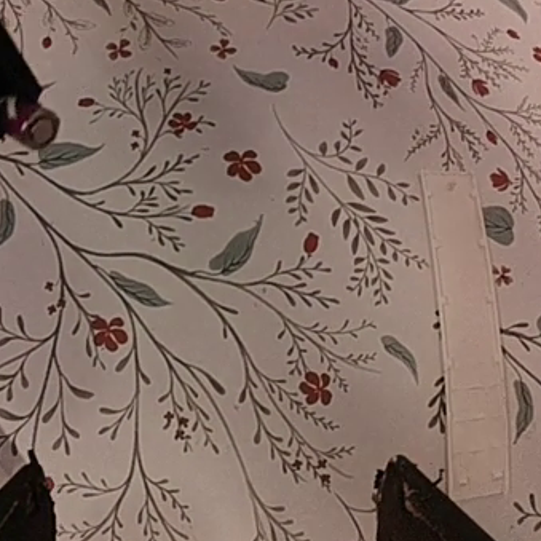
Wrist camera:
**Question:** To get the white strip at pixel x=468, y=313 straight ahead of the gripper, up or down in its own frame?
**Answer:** down

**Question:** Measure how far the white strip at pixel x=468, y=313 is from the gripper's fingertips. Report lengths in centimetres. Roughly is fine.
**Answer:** roughly 17 centimetres

